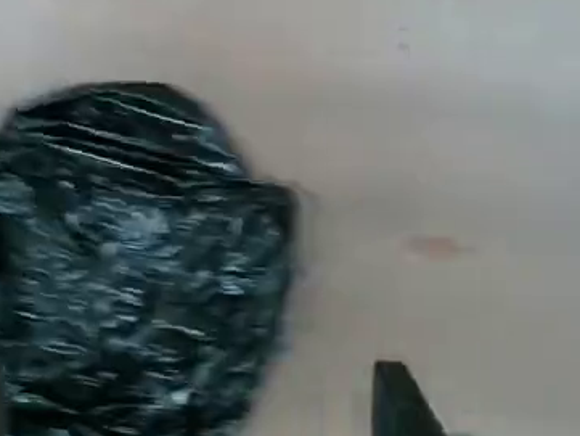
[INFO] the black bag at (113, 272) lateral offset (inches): 4.0 to the left
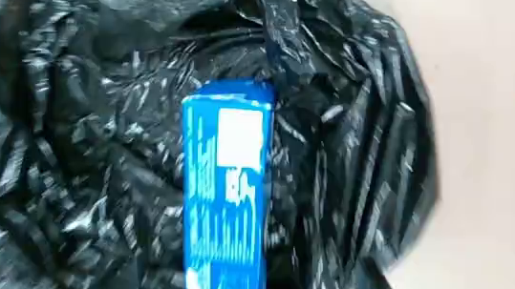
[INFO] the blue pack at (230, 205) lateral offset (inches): 0.7 to the left
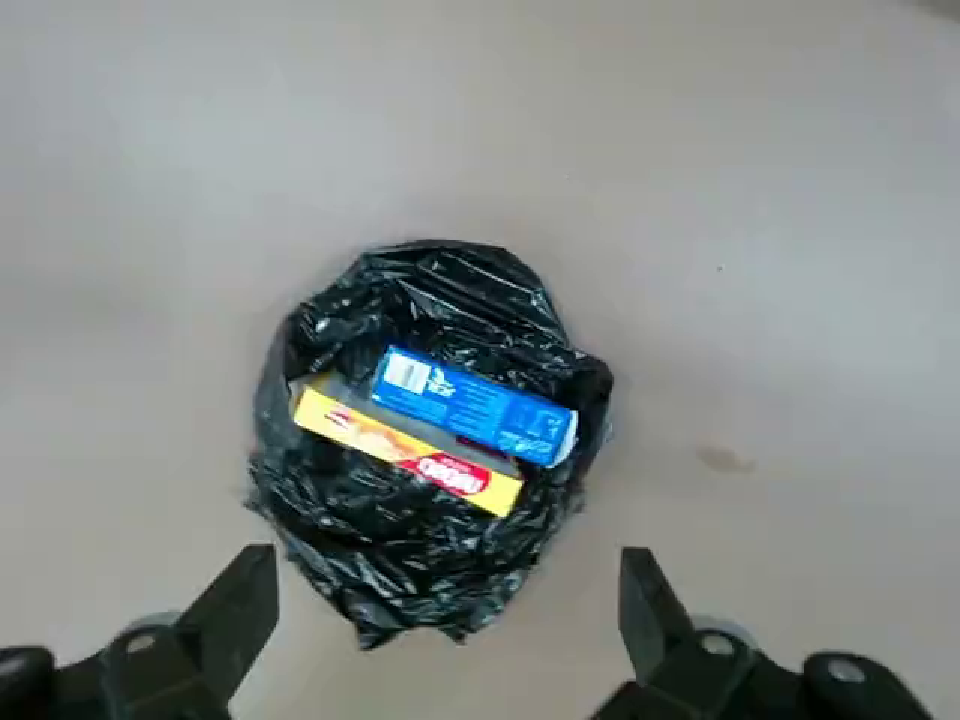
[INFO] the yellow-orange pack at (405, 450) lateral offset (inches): 2.4 to the left
